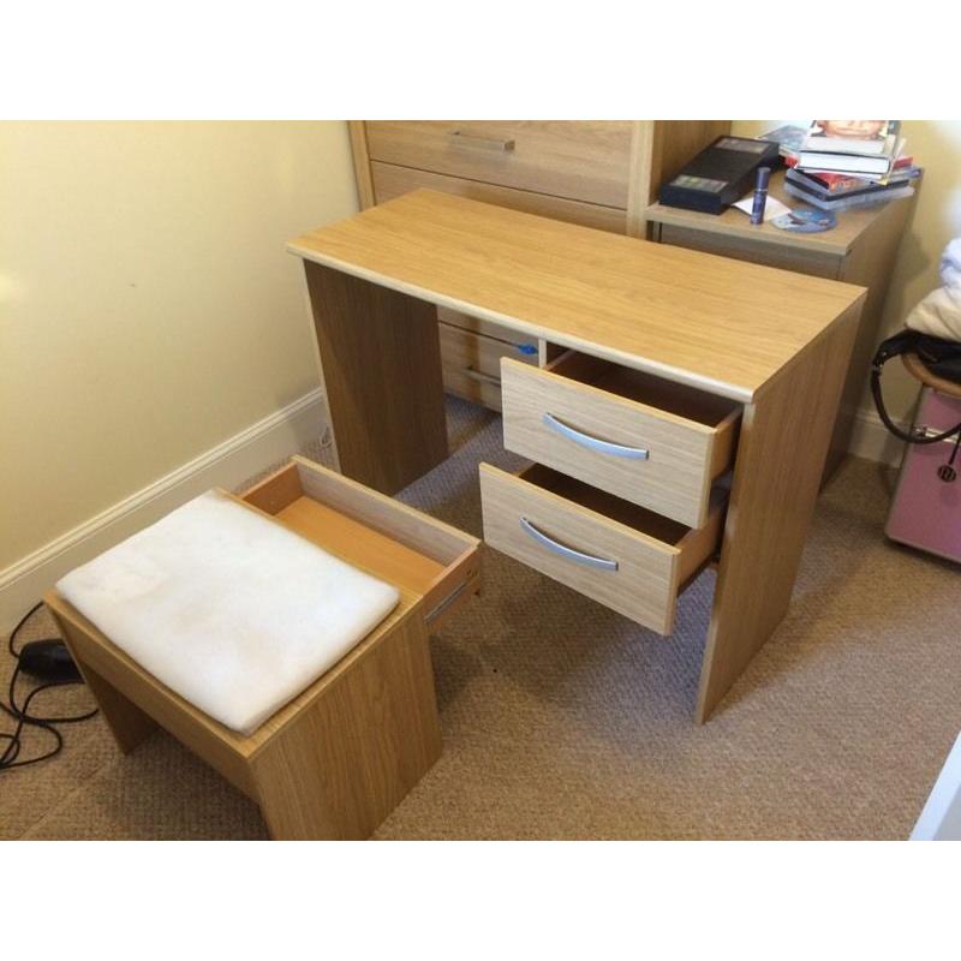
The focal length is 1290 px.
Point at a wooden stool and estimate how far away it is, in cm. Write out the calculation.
Pixel: (347, 703)
Edges: (218, 768), (455, 530)
Size in pixels = √((455 − 218)² + (768 − 530)²) = 336 px
Real size ≈ 53.5 cm
Distance from the camera = focal length × real size / size in pixels = 1290 × 53.5 / 336 = 205.4 cm
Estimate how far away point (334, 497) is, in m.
2.39
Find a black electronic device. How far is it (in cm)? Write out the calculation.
Pixel: (718, 174)
Edges: (663, 203), (775, 143)
Size in pixels = √((775 − 663)² + (203 − 143)²) = 127 px
Real size ≈ 24.0 cm
Distance from the camera = focal length × real size / size in pixels = 1290 × 24.0 / 127 = 243.8 cm
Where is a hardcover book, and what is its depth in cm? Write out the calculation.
Pixel: (853, 136)
Edges: (805, 137), (896, 136)
Size in pixels = √((896 − 805)² + (137 − 136)²) = 91 px
Real size ≈ 16.6 cm
Distance from the camera = focal length × real size / size in pixels = 1290 × 16.6 / 91 = 235.3 cm
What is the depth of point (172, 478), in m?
2.80
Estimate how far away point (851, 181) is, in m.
2.34
